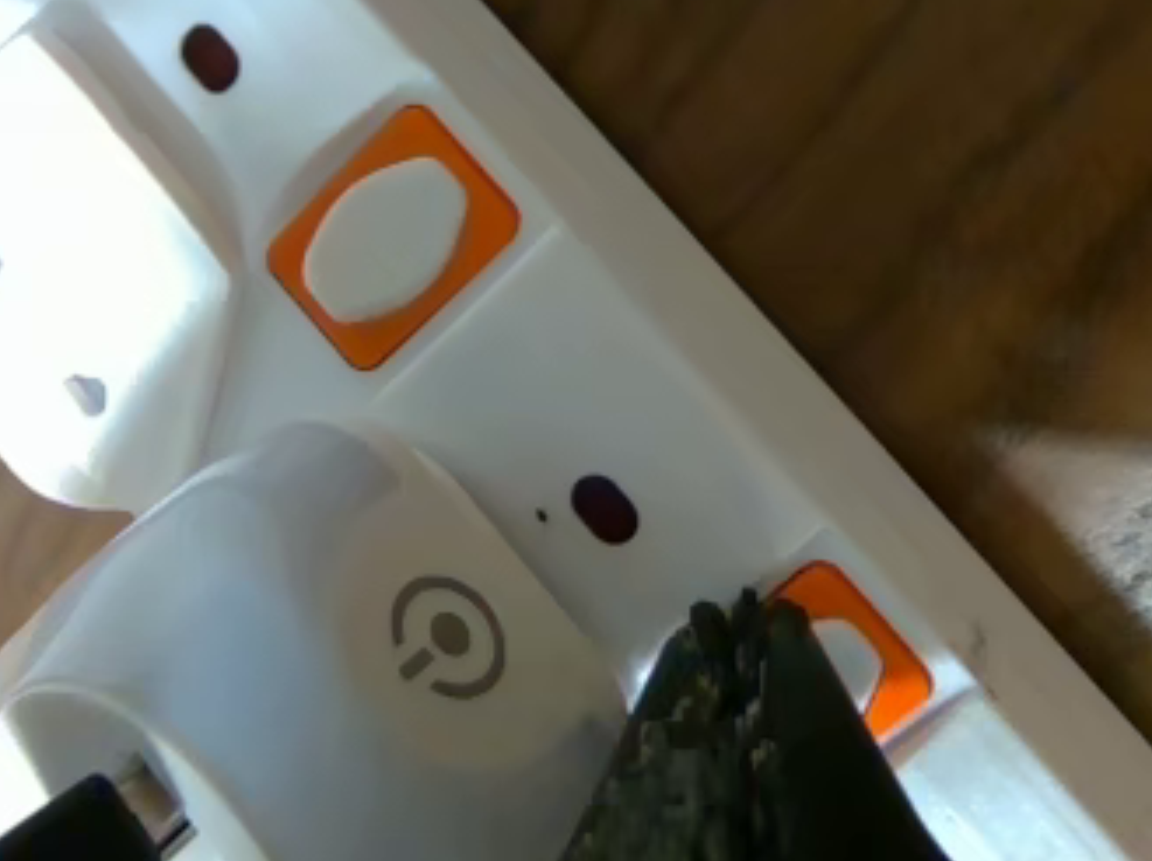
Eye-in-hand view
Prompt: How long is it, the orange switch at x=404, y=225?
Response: 0.8 inches.

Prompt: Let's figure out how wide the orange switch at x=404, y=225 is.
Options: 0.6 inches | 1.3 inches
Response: 0.6 inches

